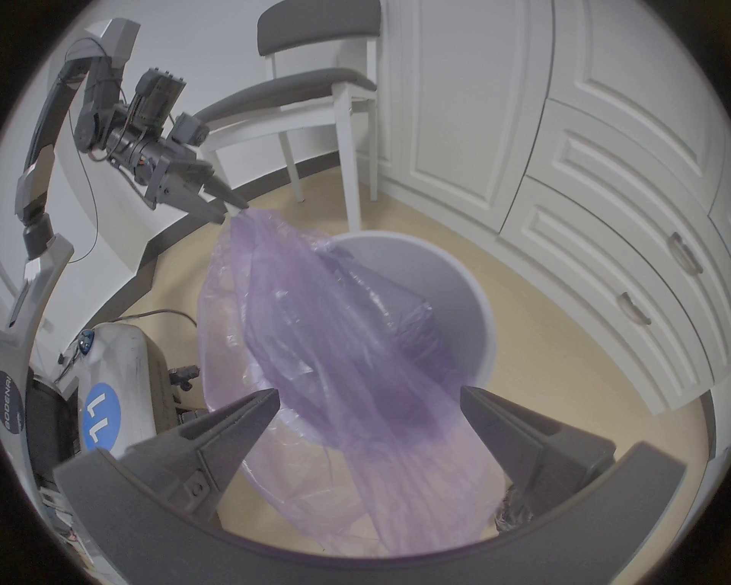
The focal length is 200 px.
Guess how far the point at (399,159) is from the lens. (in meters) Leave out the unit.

0.608

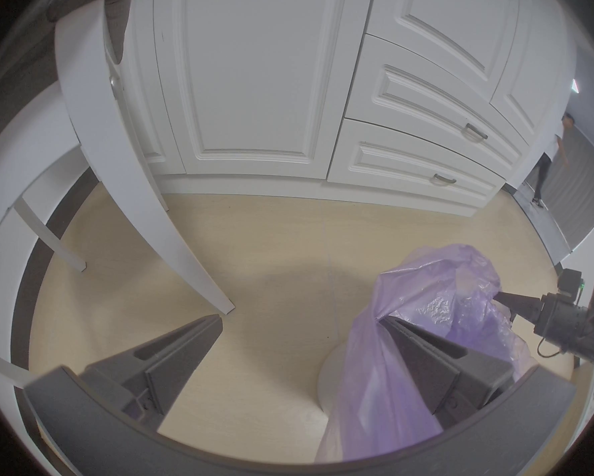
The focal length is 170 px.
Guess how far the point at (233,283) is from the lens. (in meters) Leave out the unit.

0.364

